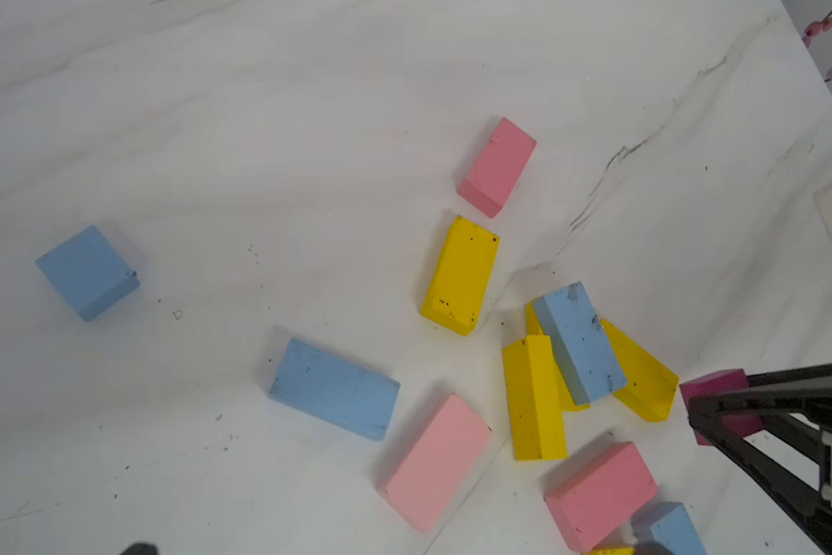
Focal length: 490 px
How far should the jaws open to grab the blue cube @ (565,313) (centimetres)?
Looks like 3.3 centimetres.
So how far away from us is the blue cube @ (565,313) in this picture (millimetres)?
That's 272 millimetres.
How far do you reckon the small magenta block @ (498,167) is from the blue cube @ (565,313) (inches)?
The distance is about 3.8 inches.
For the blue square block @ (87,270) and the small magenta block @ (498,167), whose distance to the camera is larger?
I'd go with the small magenta block.
